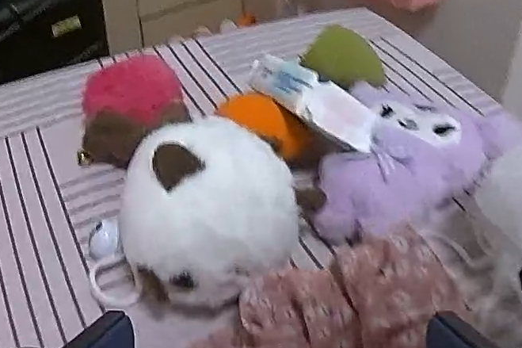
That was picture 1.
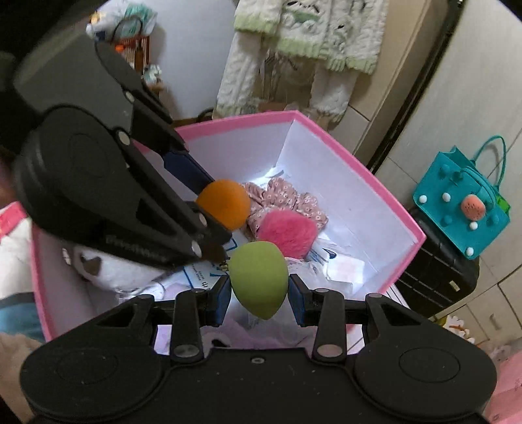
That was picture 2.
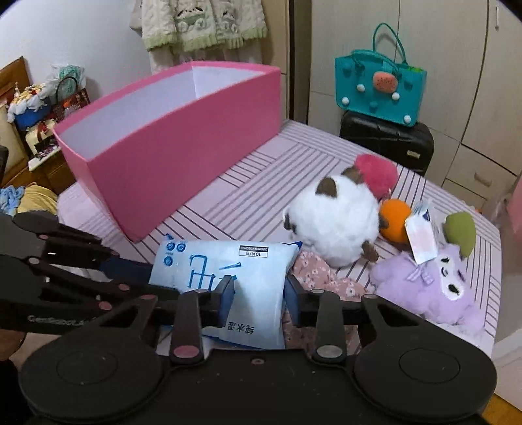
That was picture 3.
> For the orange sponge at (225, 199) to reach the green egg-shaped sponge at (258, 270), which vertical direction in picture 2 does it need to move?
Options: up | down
down
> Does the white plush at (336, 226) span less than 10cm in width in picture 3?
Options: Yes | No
Yes
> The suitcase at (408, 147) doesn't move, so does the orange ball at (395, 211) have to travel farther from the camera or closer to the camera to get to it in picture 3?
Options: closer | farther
farther
